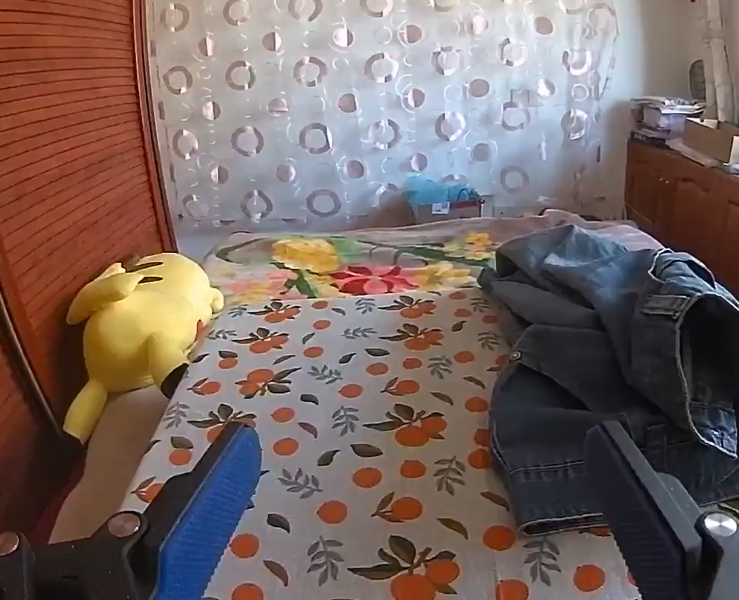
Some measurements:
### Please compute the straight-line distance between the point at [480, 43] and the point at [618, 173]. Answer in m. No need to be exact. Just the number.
1.0

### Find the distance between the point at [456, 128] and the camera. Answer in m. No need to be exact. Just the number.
2.0

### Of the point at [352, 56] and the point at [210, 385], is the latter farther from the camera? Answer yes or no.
No

